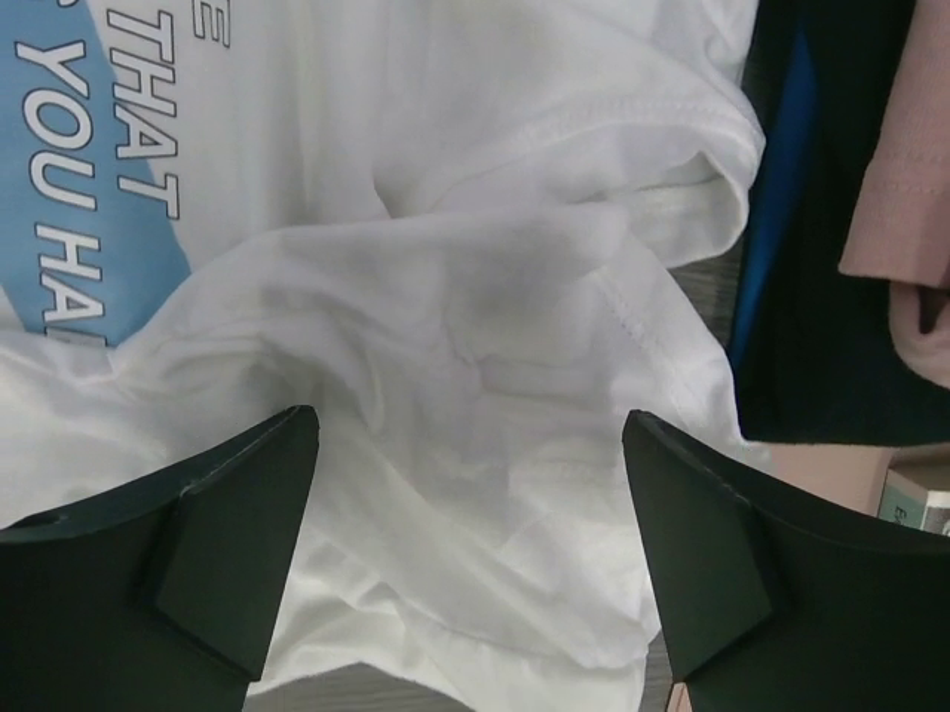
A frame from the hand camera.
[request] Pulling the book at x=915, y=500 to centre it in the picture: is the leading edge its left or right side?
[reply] left
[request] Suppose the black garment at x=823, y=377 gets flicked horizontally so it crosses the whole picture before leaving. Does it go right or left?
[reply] left
